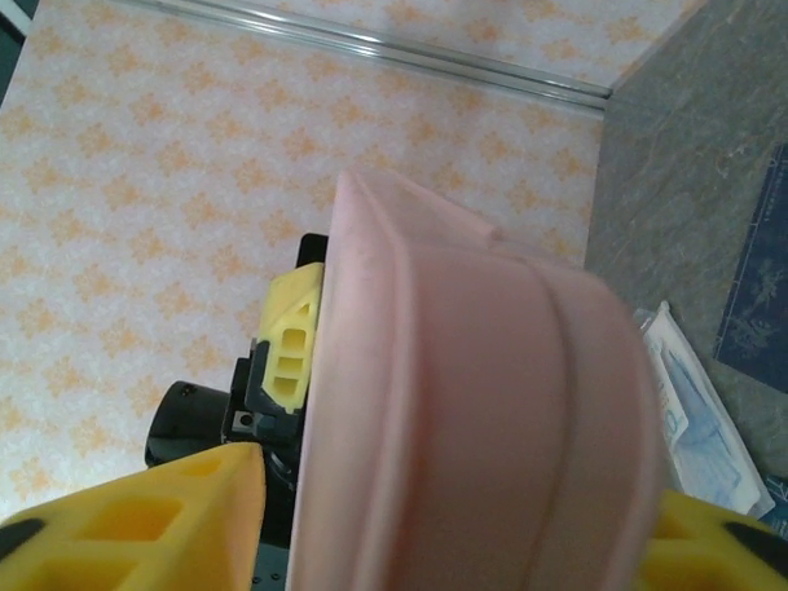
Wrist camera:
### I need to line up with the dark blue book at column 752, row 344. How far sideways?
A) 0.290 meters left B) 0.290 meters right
B)

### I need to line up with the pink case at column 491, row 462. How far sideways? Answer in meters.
0.010 meters right

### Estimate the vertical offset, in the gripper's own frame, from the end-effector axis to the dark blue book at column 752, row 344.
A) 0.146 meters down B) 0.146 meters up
A)

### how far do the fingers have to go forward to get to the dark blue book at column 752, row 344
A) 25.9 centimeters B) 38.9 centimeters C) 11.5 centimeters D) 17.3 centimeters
A)

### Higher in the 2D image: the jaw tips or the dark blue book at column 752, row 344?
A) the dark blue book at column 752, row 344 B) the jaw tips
A)

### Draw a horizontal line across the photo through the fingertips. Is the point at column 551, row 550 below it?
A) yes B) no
A)

